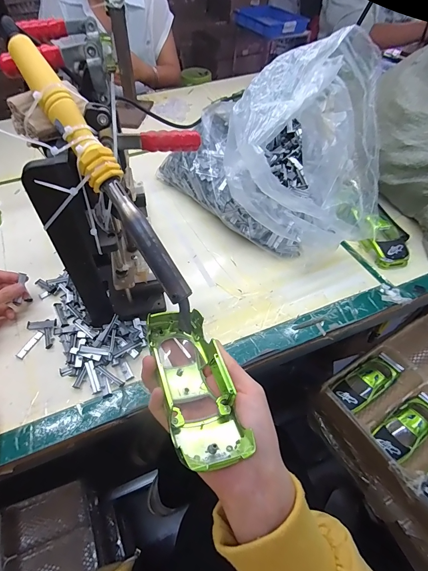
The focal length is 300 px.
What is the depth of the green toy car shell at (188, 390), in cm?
24.5
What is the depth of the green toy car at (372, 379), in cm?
50.8
